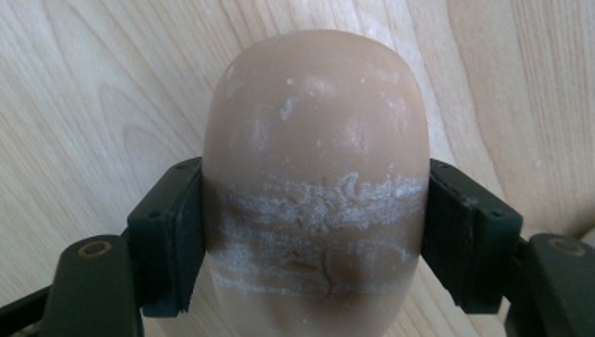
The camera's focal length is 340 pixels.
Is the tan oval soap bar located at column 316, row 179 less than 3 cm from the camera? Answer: No.
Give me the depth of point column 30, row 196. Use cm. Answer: 12 cm.
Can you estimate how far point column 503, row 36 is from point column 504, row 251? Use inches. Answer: 3 in.
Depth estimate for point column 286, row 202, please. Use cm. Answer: 7 cm.
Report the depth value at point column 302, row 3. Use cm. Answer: 11 cm.
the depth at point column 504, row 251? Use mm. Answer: 72 mm.
